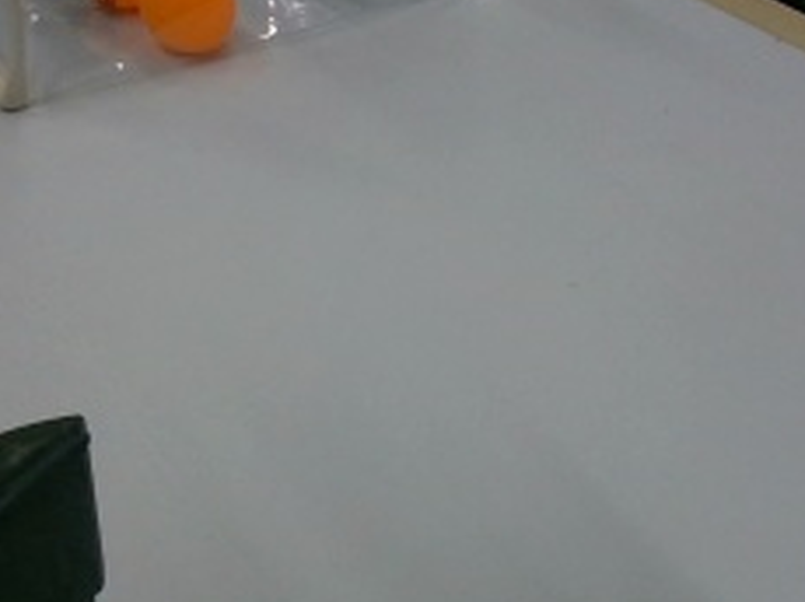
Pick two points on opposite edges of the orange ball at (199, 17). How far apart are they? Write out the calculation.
Real span ~ 3.9 cm
Opposite edges: (141, 17), (236, 17)
Span in the image = 236 - 141 = 95 px
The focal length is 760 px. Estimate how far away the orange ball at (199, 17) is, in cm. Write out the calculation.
Distance from the camera = focal length * real span / span in the image = 760 * 3.9 / 95 = 31.2 cm
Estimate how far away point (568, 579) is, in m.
0.187
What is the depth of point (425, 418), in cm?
21.5
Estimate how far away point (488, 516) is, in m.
0.197
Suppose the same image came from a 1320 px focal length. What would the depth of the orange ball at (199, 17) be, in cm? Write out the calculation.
Distance from the camera = focal length * real span / span in the image = 1320 * 3.9 / 95 = 54.2 cm
